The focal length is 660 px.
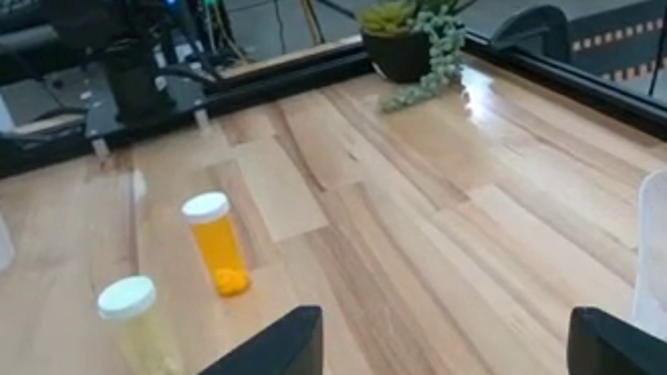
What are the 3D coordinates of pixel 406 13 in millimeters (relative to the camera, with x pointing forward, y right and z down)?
(670, 76, -178)

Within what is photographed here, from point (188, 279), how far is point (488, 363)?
0.218m

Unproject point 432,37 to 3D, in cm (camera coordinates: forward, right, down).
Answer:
(65.4, 10.1, -15.1)

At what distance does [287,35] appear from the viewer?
3.153 meters

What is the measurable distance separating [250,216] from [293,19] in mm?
3004

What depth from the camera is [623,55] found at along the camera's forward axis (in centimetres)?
307.7

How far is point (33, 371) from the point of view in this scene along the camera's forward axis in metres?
0.382

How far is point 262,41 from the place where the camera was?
3132 millimetres

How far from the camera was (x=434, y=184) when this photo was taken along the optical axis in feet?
1.581

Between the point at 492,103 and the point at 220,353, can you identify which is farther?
the point at 492,103

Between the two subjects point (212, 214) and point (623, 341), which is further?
point (212, 214)

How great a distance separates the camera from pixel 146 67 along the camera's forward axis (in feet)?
2.299

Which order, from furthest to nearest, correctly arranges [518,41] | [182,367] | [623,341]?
[518,41]
[182,367]
[623,341]

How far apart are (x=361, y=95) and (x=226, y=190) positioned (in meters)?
0.215

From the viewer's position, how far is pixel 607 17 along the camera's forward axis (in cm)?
364.7

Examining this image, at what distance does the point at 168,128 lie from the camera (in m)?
0.715

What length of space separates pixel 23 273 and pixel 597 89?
1.593 ft

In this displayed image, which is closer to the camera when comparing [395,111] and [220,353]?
[220,353]

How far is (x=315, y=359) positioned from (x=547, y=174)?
1.314 ft

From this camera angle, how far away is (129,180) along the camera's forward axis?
617 mm

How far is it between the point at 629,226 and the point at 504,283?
3.58 inches

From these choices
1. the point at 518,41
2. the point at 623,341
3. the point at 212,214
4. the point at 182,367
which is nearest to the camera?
the point at 623,341

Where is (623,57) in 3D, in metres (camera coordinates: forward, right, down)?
(3.049, 1.409, -0.632)
